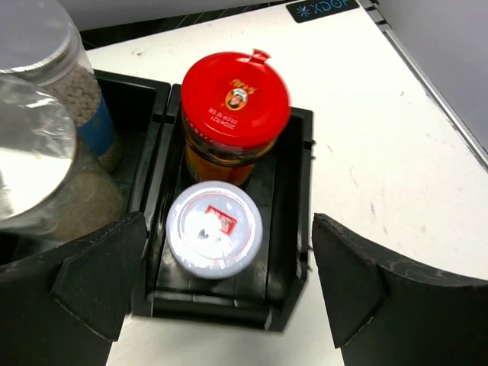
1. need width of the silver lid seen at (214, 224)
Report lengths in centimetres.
6 centimetres
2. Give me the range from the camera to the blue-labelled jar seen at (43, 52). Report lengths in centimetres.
15 centimetres
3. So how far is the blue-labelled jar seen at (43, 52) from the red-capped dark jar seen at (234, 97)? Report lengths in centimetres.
10 centimetres
